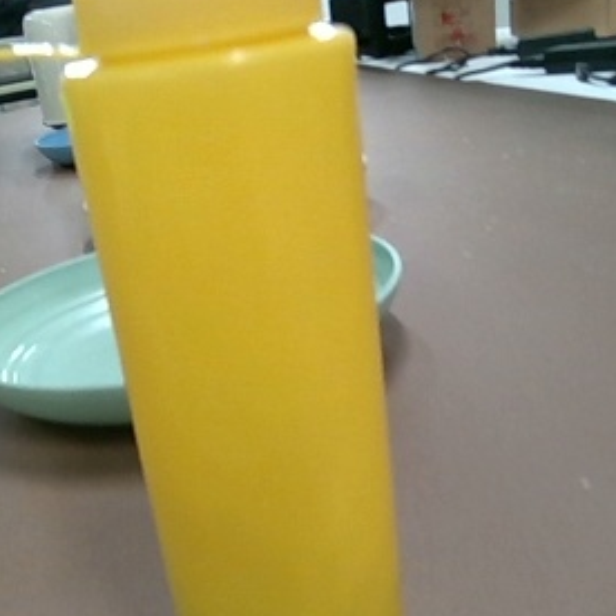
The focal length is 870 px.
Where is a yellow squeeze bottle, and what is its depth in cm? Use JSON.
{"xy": [213, 114], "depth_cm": 11.5}
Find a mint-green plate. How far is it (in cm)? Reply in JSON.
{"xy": [34, 344], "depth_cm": 41.0}
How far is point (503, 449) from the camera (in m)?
0.27
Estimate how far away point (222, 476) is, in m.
0.14
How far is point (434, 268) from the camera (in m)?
0.44
